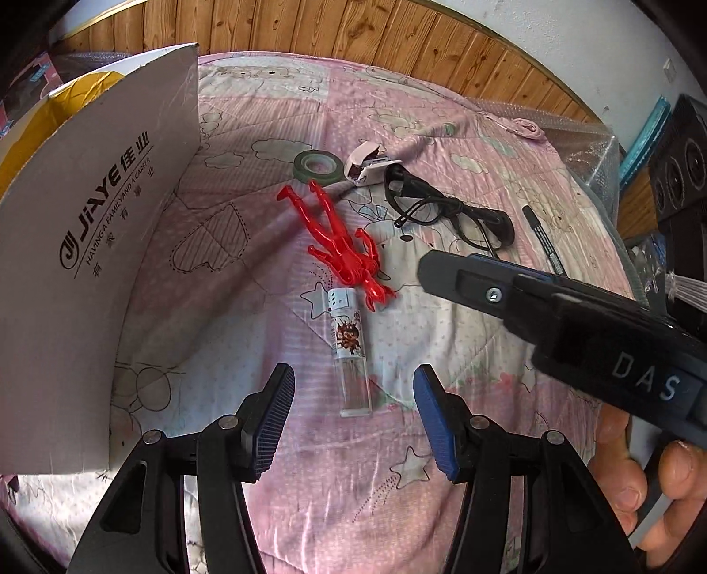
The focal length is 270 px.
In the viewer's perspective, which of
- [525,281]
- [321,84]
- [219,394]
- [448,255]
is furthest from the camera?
[321,84]

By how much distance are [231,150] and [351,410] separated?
26.3cm

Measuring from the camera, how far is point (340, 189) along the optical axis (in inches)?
9.01

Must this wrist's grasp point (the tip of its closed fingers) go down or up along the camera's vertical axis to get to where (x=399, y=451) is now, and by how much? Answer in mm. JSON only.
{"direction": "down", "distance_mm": 58}

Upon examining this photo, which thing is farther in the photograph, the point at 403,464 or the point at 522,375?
the point at 522,375

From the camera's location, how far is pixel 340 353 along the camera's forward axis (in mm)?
158

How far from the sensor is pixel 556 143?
554mm

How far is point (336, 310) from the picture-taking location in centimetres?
17.1

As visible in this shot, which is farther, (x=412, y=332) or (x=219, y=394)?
(x=412, y=332)

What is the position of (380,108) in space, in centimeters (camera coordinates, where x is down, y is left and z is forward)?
(-30.5, -4.4, 35.5)

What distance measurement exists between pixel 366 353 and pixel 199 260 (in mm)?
133

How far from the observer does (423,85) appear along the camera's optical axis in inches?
18.30

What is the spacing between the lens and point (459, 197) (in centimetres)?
28.0

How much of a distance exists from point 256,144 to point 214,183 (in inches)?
2.96

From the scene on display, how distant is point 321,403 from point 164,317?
0.378ft

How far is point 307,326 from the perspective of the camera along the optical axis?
16.8 centimetres

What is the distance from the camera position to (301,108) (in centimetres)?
30.0

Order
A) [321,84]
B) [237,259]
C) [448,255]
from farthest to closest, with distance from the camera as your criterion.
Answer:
[321,84] > [237,259] > [448,255]

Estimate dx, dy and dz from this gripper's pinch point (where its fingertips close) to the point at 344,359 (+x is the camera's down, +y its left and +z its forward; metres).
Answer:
(0.002, 0.005, 0.030)

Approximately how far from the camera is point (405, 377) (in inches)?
6.63

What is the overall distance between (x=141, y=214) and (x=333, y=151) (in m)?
0.202

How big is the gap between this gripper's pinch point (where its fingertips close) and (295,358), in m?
0.043

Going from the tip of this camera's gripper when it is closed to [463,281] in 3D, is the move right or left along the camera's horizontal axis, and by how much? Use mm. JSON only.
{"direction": "right", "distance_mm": 41}

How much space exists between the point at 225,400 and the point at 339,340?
77 millimetres

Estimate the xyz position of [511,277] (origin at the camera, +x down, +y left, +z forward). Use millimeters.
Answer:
(-7, -51, 77)

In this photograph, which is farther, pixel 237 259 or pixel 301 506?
pixel 237 259

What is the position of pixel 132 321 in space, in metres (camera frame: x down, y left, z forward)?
(0.015, 0.147, 0.137)
